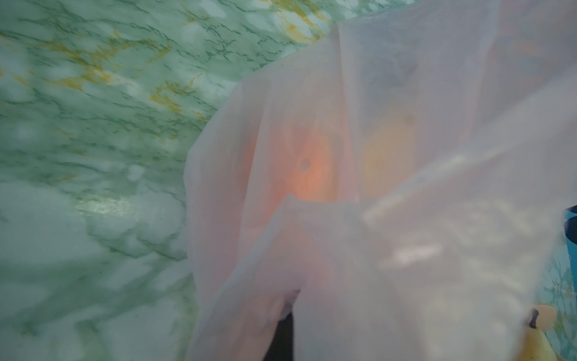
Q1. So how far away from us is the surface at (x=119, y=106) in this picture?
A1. about 123mm

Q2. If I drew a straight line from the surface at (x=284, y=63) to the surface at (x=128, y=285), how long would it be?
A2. about 174mm

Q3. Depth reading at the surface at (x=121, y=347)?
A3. about 116mm

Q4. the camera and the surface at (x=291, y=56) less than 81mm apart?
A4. no

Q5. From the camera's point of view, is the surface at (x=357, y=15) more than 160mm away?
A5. yes

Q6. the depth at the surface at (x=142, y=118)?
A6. about 127mm

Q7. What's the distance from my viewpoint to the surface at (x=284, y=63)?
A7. about 171mm

